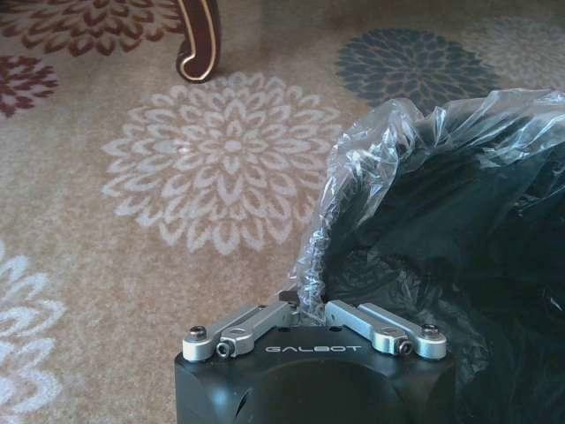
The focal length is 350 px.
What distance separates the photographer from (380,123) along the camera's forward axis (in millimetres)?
188

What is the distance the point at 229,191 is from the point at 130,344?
0.888 ft

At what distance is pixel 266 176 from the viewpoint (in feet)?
1.975

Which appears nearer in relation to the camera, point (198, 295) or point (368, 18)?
point (198, 295)

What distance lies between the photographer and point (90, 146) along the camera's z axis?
0.619m

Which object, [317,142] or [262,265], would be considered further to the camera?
[317,142]

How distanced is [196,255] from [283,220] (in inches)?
5.68

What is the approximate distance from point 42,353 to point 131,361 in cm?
10.9

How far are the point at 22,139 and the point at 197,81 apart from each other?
342mm

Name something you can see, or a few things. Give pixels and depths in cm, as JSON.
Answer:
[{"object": "curved table leg", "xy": [199, 40], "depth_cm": 66.3}]

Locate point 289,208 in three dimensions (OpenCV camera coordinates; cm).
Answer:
(0.7, -1.3, 56.6)

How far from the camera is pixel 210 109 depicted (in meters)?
0.689

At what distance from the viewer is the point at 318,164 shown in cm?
62.5

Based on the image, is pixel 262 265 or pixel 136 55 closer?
pixel 262 265

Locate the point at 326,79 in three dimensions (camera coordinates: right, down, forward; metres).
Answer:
(0.092, -0.304, 0.766)

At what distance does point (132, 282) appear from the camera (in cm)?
48.3

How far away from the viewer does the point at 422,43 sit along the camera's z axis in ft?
2.840

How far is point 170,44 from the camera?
0.808 metres
